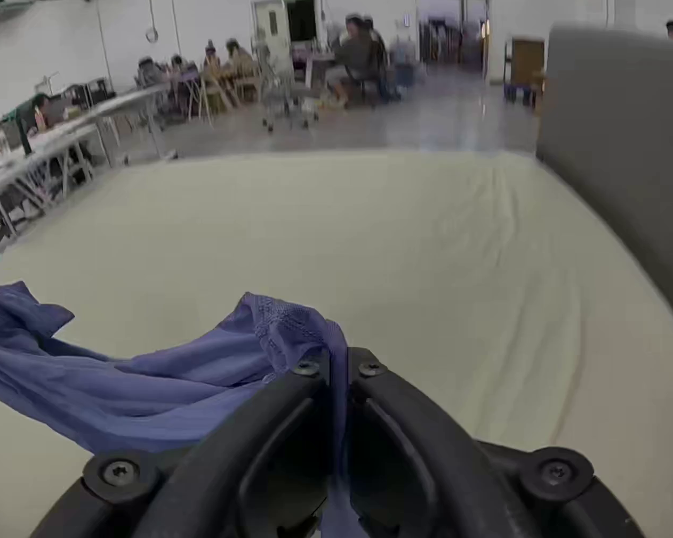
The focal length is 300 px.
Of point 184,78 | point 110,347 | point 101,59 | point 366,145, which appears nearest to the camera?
point 110,347

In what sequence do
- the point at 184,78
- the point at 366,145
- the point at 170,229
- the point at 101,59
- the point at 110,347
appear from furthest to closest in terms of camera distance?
1. the point at 101,59
2. the point at 184,78
3. the point at 366,145
4. the point at 170,229
5. the point at 110,347

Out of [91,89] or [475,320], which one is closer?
[475,320]

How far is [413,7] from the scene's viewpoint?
14.689 ft

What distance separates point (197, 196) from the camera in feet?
2.856

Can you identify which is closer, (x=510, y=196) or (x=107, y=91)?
(x=510, y=196)

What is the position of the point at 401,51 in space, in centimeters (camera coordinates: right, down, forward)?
(133.7, -431.1, 491.3)

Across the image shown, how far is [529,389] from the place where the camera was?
0.348 meters

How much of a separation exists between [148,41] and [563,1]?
396.21 inches

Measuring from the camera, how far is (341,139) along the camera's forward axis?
276.6 cm

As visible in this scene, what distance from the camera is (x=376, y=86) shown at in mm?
3708

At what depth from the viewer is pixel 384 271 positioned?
56.0cm

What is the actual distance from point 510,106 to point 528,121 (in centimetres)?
94.9

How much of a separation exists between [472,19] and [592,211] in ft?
22.271

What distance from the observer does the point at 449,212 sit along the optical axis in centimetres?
69.6

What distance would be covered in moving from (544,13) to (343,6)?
4.706 meters

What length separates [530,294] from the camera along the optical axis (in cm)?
47.3

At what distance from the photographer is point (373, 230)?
26.00 inches

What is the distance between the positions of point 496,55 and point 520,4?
1.439 meters

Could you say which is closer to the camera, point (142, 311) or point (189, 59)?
point (142, 311)

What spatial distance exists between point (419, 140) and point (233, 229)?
8.280ft

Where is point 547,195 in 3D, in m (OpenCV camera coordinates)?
(0.612, -0.188, 0.720)

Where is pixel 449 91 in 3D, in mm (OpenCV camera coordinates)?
(2068, -3120, 4551)
